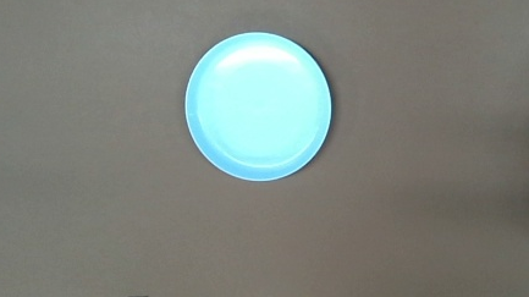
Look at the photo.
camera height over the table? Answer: 60.1 cm
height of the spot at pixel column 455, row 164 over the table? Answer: 0.0 cm
